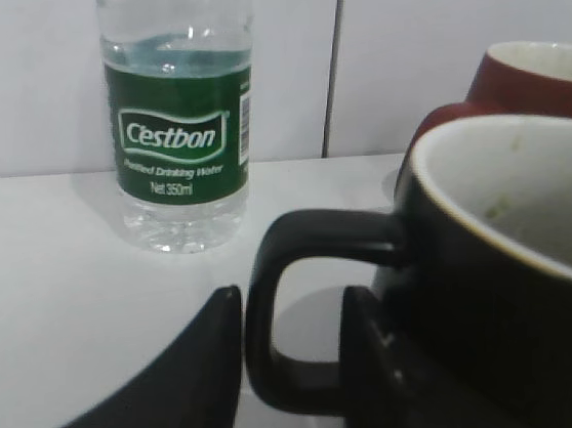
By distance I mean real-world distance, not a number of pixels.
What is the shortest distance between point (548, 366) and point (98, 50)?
0.245 metres

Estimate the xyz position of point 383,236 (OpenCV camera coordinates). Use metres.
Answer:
(0.020, 0.004, 0.104)

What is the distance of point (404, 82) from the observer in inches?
12.31

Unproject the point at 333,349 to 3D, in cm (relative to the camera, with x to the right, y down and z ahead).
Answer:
(1.6, 4.7, 17.8)

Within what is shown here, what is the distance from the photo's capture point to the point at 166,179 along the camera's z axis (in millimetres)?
198

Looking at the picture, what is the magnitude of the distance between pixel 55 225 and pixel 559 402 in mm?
215

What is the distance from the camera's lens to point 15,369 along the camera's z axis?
16.3cm

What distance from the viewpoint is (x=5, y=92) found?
252 mm

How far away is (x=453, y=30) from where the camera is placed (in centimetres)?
30.5

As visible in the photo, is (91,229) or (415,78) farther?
(415,78)

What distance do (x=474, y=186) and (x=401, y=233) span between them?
4.6 cm

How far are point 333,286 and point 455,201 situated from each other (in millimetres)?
83

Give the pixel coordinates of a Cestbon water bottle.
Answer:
[178, 113]

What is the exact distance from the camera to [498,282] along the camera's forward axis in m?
0.082

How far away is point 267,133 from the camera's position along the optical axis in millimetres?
303

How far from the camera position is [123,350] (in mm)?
172

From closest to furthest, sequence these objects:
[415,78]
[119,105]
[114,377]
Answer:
[114,377] → [119,105] → [415,78]

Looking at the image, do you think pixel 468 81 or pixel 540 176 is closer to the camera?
pixel 540 176
